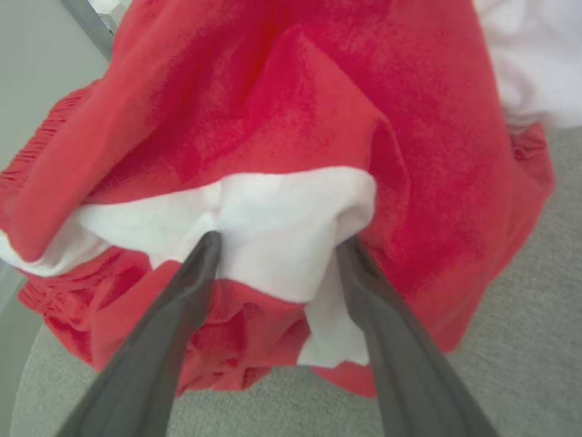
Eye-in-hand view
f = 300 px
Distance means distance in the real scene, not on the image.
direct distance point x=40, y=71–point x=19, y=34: 72 mm
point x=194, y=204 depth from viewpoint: 107 mm
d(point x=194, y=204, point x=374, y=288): 68 mm
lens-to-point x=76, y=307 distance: 135 mm
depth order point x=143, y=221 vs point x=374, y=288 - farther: point x=143, y=221
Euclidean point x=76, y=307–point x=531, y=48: 207 mm
